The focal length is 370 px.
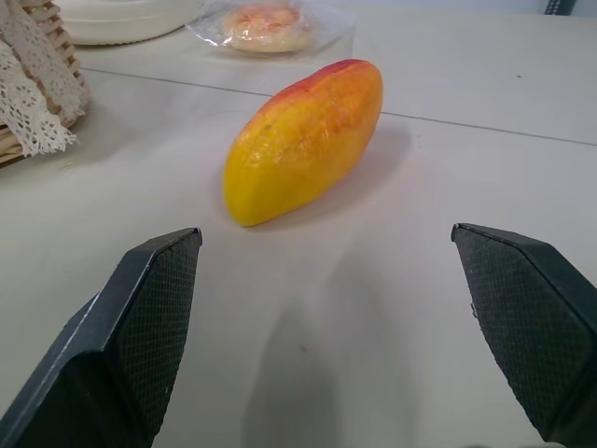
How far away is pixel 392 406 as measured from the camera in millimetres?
112

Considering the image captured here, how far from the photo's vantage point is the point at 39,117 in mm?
197

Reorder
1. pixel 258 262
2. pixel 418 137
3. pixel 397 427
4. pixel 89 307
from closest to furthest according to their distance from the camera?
1. pixel 89 307
2. pixel 397 427
3. pixel 258 262
4. pixel 418 137

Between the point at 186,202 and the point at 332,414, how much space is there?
0.396ft

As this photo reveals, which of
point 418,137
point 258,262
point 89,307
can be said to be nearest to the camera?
point 89,307

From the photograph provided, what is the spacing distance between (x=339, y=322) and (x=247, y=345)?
0.03 meters

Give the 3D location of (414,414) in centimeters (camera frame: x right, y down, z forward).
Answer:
(3.6, 5.7, 11.0)

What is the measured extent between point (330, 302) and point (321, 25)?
338 millimetres

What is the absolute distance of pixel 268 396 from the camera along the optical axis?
0.11 metres

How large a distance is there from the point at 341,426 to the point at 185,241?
0.07m

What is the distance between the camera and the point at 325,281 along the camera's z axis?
0.15 m

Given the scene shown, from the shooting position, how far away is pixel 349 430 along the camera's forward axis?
106 millimetres

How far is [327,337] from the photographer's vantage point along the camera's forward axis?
0.424ft

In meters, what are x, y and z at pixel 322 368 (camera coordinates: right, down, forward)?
(0.009, 0.047, 0.120)

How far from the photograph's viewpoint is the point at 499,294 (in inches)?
3.14

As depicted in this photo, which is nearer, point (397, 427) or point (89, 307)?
point (89, 307)

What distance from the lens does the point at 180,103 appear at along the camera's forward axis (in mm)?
274

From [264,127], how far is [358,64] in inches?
2.73

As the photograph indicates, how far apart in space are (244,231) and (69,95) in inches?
6.14

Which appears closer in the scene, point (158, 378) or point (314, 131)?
point (158, 378)

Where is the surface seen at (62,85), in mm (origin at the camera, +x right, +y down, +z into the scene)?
(-141, -84, 222)

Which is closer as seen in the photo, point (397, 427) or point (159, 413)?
point (159, 413)

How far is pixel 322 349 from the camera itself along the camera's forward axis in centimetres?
12.6
